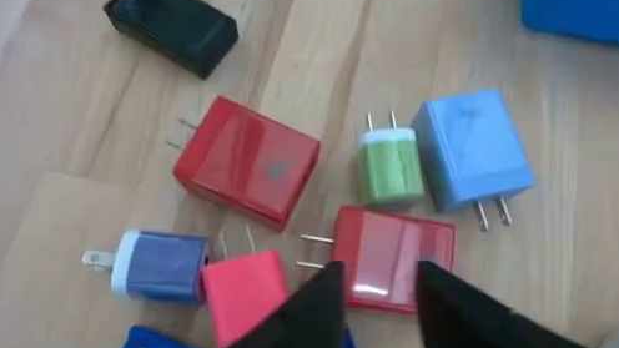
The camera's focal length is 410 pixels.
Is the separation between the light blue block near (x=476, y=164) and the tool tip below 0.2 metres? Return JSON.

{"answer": true}

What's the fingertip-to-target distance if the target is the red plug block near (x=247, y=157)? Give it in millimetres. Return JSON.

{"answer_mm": 99}

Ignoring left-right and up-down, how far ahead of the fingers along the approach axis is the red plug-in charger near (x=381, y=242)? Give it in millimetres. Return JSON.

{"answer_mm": 65}

